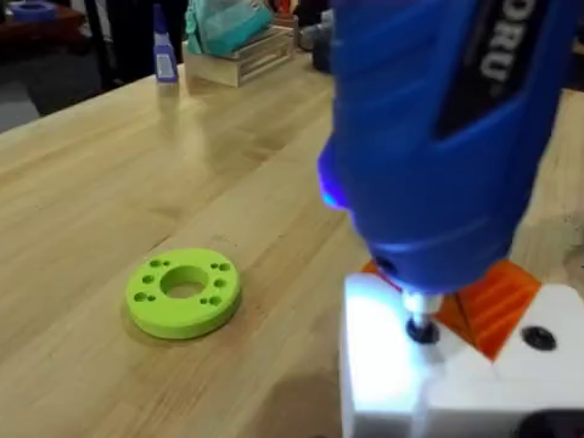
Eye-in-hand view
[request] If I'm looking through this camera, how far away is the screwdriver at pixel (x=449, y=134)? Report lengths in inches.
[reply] 2.8 in
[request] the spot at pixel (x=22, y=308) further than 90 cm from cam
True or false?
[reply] False
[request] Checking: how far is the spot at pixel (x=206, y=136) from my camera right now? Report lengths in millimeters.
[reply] 614 mm
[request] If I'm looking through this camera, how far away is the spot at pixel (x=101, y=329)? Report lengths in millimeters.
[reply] 356 mm
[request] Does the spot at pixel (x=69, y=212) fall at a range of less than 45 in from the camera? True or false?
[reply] True
